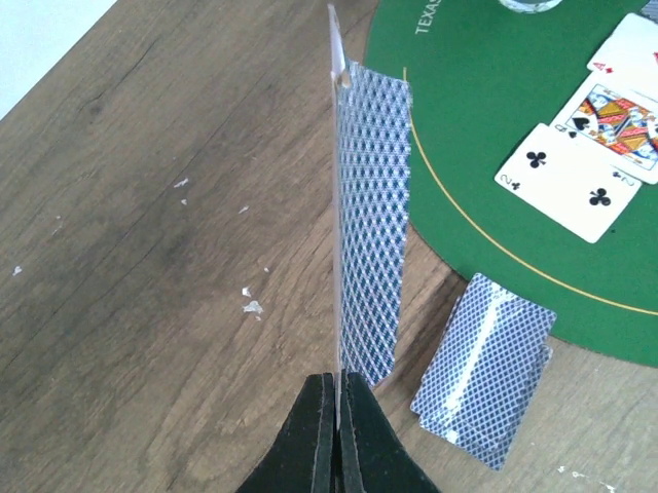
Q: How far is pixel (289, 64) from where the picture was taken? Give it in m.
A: ~0.383 m
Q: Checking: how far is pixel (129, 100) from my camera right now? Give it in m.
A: ~0.411 m
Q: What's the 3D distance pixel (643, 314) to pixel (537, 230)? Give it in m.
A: ~0.088 m
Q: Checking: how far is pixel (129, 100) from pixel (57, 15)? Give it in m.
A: ~0.125 m
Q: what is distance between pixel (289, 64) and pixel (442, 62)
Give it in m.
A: ~0.142 m
